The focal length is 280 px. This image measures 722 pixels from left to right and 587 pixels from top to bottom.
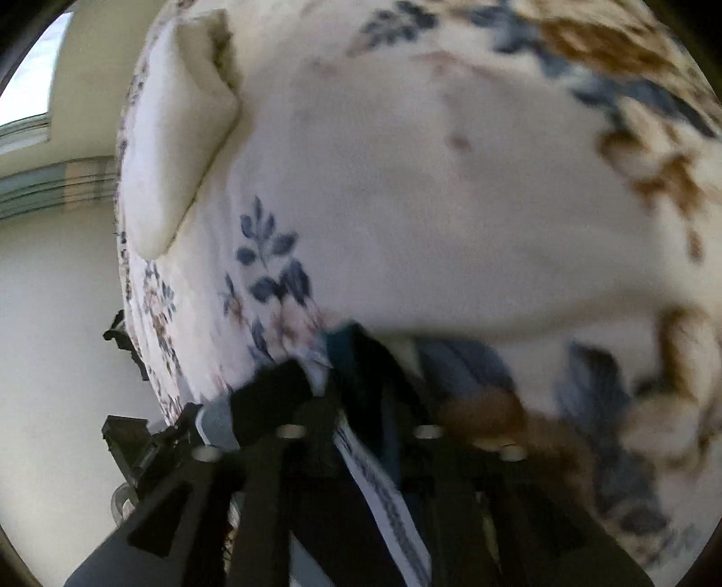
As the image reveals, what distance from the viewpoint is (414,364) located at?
119 mm

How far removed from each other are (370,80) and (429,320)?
0.366ft

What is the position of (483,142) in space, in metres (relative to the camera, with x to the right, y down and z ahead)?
(0.045, -0.059, 0.078)

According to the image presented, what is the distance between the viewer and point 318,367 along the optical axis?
15.3 centimetres

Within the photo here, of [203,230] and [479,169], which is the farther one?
[203,230]

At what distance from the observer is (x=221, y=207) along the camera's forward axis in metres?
0.179

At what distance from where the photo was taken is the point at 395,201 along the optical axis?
4.13 inches

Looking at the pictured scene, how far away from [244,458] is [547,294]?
11.2 cm

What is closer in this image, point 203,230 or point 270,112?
point 270,112

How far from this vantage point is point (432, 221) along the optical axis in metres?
0.099

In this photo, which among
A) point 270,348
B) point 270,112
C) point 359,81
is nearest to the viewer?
point 359,81

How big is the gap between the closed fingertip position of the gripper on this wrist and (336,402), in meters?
0.028

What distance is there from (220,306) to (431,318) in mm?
171

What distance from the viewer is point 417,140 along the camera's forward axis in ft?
0.302

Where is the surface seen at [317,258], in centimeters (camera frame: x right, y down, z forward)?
(-1.9, -2.5, 13.5)

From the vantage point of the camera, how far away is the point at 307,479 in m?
0.065

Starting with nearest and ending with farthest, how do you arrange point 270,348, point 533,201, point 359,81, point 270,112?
point 533,201
point 359,81
point 270,112
point 270,348

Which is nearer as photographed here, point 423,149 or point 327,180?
point 423,149

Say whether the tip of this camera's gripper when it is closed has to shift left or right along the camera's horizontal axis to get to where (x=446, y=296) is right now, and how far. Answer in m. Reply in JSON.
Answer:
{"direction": "right", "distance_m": 0.033}

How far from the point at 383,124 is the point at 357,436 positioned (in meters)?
0.134

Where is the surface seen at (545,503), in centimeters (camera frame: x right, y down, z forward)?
(4.9, 5.1, 4.6)

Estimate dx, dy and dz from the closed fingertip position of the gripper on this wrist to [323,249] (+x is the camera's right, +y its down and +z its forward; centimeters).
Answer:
(-1.7, -6.5, 0.2)

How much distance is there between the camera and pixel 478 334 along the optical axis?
0.099 meters

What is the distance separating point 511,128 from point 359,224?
7.5 cm

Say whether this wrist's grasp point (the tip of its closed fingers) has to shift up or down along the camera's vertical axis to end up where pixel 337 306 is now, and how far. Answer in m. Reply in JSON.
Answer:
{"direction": "up", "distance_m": 0.037}

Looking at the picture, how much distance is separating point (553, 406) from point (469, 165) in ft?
0.322

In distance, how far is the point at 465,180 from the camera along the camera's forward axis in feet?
0.283
